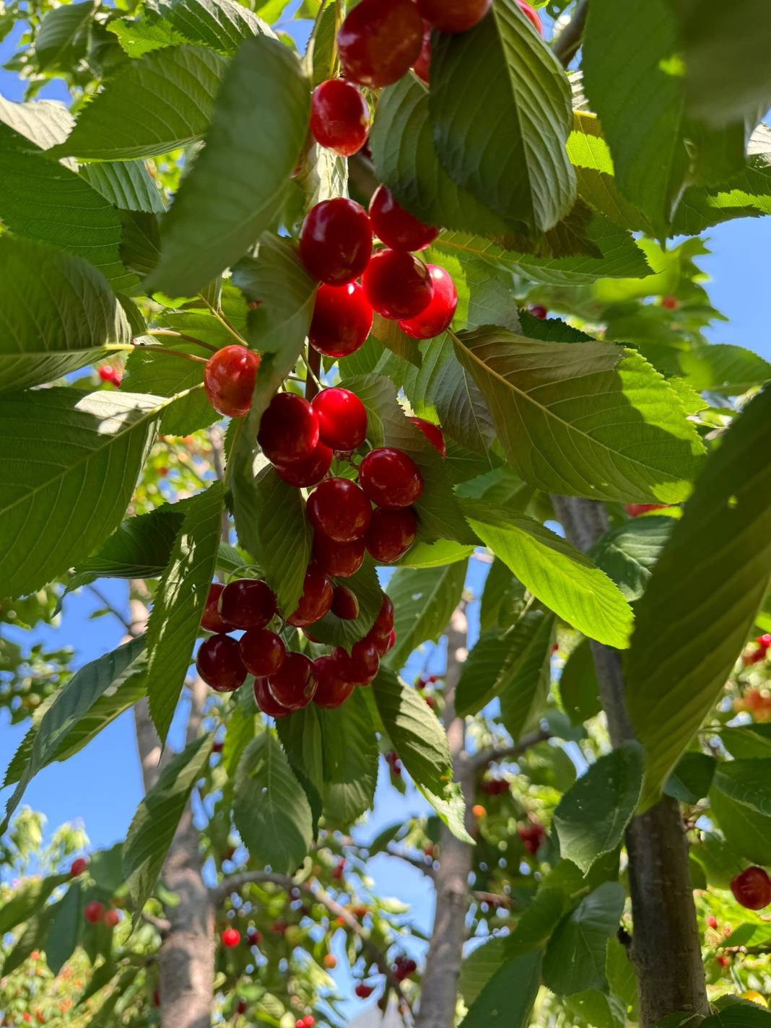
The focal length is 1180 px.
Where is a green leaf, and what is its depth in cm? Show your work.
Location: (182, 603)
Endpoints: (162, 741), (213, 482)
Apparent span = sqrt((213 - 162)^2 + (741 - 482)^2) = 264 px
True span ≈ 9.5 cm
Distance from the camera = focal length * true span / apparent span = 1180 * 9.5 / 264 = 42.5 cm
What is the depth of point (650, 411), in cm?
41.4
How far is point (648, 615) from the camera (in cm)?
26.4
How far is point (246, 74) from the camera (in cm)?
30.2
